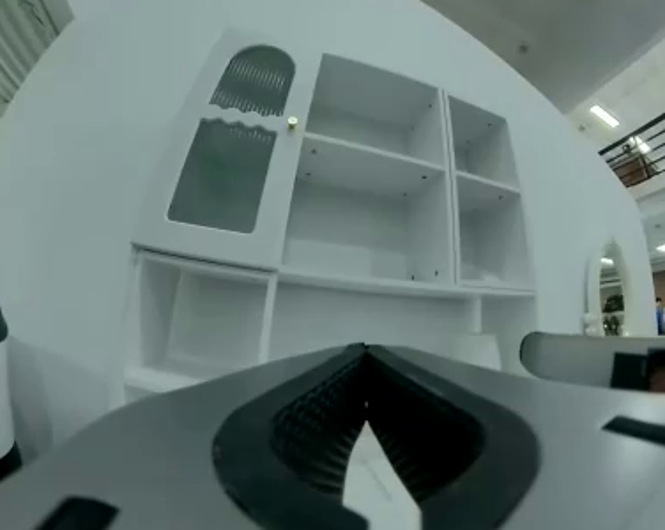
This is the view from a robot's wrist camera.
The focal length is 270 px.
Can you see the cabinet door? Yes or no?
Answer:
yes
